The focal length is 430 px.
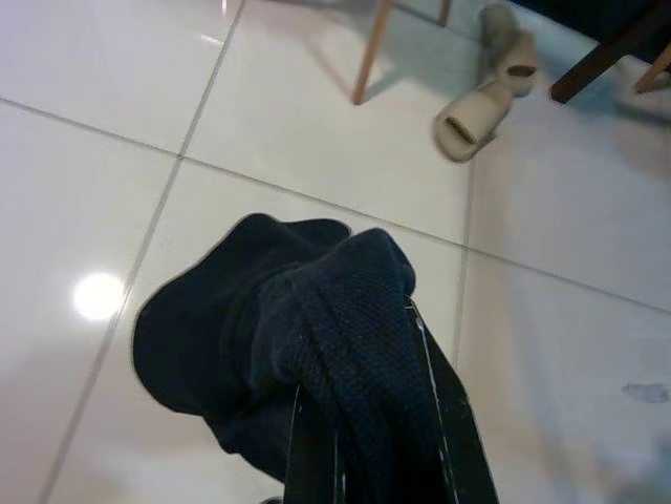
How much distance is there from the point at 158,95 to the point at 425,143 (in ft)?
1.835

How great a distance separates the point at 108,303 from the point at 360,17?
0.838 metres

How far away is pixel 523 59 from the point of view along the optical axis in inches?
40.87

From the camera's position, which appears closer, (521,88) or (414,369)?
(414,369)

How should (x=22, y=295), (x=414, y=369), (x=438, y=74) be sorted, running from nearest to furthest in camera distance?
(x=414, y=369) < (x=22, y=295) < (x=438, y=74)

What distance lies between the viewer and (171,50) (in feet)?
2.825

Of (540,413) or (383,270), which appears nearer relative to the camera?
(383,270)

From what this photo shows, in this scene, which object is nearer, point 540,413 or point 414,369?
point 414,369

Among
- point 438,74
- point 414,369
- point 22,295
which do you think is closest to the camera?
point 414,369

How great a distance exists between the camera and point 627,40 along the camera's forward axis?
3.023ft

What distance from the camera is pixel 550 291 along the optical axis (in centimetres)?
91.7

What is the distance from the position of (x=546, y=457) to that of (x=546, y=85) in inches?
35.30

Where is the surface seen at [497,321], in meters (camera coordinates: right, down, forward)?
(0.321, 0.146, 0.866)

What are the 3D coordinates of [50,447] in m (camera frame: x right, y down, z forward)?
(-0.412, 0.283, 0.611)

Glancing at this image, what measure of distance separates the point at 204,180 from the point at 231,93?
199mm

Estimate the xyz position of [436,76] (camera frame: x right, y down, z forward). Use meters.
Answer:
(0.235, -0.417, 1.030)

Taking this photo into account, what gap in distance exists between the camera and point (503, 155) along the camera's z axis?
1.007m

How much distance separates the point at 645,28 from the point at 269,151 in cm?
81.6

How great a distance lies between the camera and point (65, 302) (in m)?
0.674

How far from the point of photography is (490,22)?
3.597 ft

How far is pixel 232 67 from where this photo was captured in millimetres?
885

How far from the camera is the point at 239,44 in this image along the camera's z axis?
0.906 meters

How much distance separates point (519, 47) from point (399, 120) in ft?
1.237
